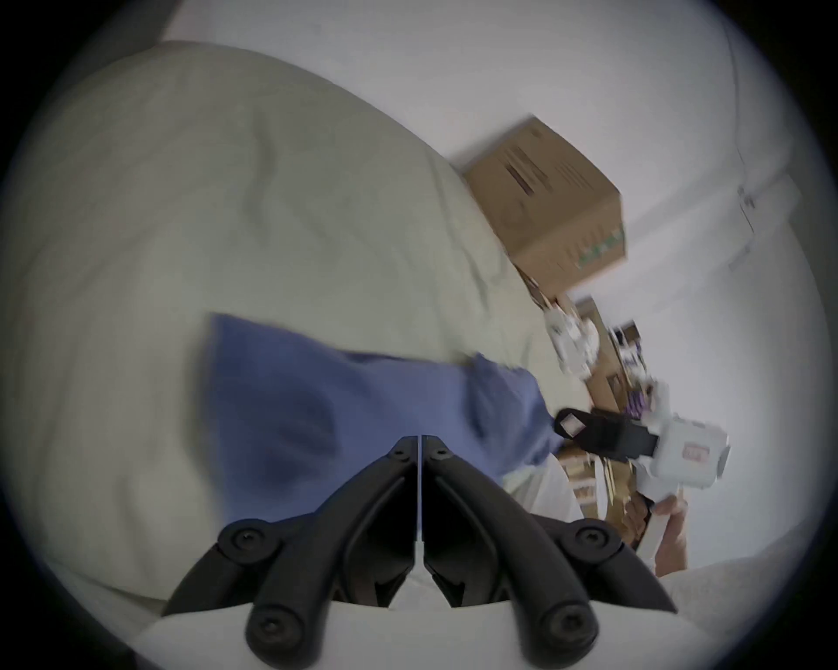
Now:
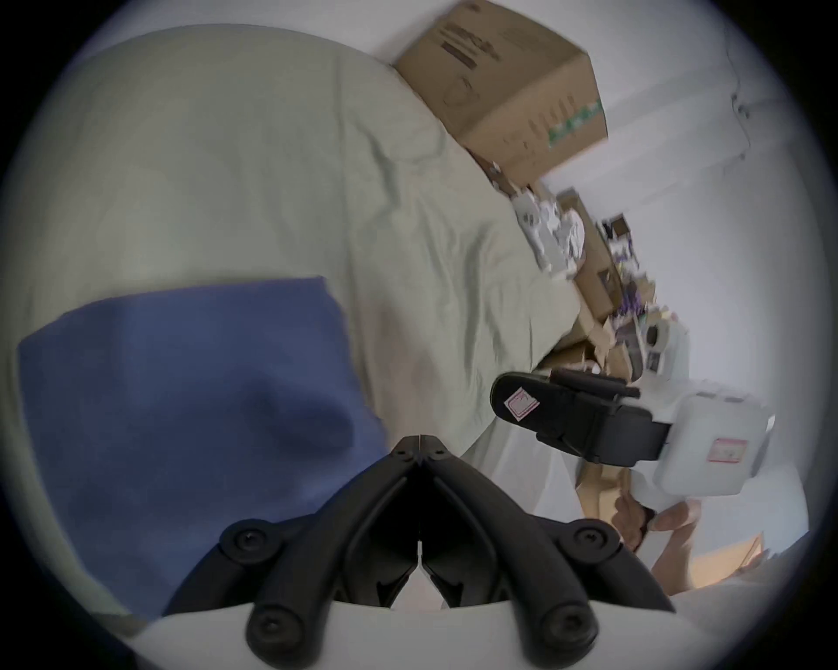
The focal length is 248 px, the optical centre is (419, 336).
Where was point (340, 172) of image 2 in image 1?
[461, 288]
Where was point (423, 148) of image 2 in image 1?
[495, 269]
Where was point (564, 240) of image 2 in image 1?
[581, 347]
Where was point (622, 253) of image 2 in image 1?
[631, 358]
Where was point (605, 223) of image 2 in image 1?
[617, 330]
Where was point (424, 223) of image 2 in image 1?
[501, 332]
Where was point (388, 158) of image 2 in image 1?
[481, 279]
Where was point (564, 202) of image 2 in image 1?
[583, 313]
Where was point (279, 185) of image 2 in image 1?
[438, 291]
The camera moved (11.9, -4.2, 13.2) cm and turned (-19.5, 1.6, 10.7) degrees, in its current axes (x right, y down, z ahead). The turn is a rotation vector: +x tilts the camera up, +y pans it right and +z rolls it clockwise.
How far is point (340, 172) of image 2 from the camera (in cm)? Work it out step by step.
Same point in image 1: (461, 288)
Lens distortion: too large to triangulate
Estimated depth ≈ 22.4 cm
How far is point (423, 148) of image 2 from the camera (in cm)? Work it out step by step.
Same point in image 1: (495, 269)
Lens distortion: too large to triangulate
Estimated depth ≈ 38.2 cm
